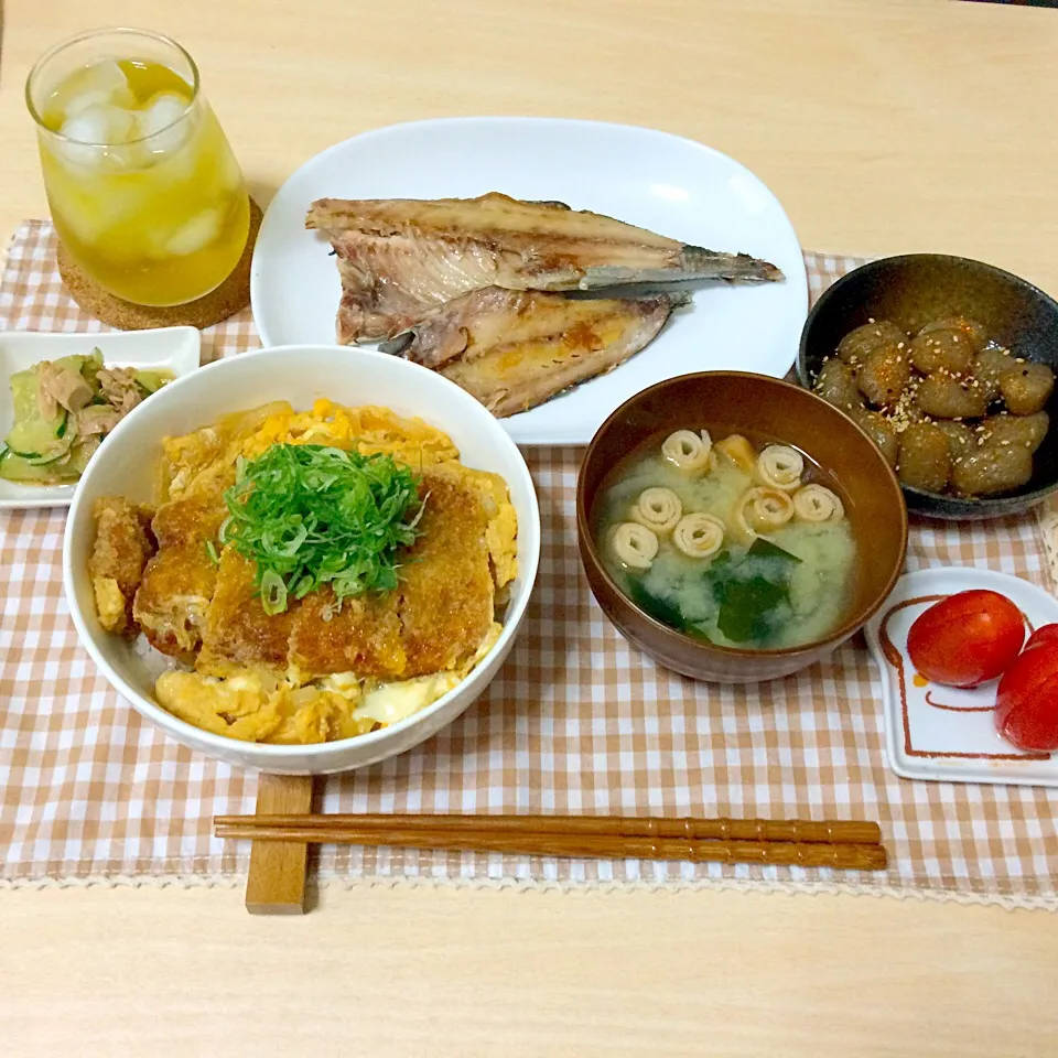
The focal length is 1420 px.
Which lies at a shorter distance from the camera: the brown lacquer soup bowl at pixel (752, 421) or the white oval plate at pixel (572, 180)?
the brown lacquer soup bowl
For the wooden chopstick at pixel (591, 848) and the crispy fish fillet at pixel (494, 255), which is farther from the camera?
the crispy fish fillet
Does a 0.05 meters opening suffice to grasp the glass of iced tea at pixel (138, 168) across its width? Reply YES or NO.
NO
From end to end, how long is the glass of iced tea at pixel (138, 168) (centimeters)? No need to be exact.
11 centimeters
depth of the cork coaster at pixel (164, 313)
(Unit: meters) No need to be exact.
0.56 meters
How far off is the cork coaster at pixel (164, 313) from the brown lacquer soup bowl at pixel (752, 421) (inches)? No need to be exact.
9 inches
